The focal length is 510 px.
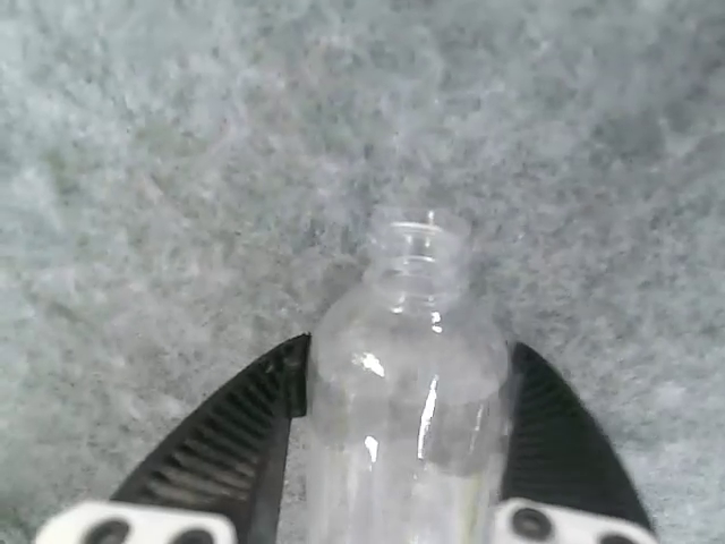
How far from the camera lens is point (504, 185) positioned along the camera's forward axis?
112 millimetres

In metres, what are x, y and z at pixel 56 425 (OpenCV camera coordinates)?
(-0.086, 0.041, 0.139)

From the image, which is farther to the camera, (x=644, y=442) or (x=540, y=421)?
(x=644, y=442)

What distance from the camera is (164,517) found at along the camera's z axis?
0.241 feet

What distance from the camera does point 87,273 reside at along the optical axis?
12.1cm

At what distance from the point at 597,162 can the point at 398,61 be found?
48 mm

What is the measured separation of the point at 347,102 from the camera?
10.6 centimetres

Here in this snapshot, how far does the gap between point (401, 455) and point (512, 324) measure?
4.3 centimetres

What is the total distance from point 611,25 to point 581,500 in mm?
88

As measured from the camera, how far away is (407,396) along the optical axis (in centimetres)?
12.1

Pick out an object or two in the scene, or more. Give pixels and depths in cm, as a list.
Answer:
- uncapped bottle (408, 397): 12.1 cm

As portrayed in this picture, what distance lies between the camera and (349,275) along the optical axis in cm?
11.9

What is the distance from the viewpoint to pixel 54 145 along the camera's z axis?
0.110 m

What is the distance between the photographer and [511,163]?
11.1cm

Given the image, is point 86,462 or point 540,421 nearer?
point 540,421

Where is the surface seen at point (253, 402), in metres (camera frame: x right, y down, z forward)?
(-0.025, 0.027, 0.107)

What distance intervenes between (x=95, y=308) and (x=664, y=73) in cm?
13.7
